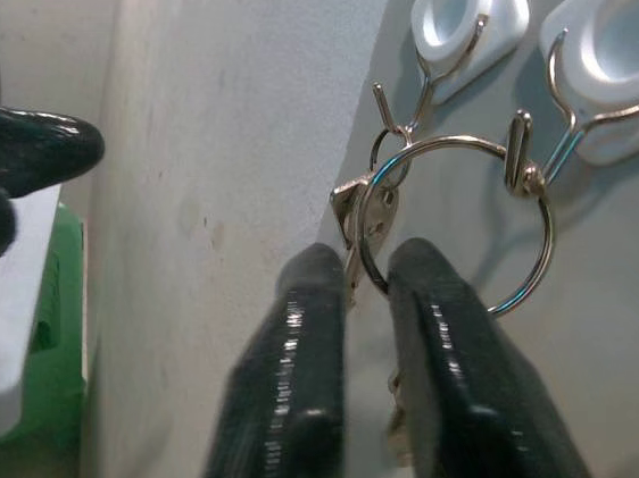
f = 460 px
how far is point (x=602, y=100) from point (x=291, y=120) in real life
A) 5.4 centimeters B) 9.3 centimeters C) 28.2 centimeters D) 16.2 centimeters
D)
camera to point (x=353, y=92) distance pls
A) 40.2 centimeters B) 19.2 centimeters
B)
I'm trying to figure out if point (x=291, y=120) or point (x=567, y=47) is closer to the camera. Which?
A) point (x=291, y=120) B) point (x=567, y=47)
B)
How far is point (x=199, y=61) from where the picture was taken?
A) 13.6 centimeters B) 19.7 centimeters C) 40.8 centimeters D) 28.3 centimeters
C)
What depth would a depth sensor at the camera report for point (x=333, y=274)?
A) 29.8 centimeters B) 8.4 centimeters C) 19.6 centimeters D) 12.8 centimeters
B)
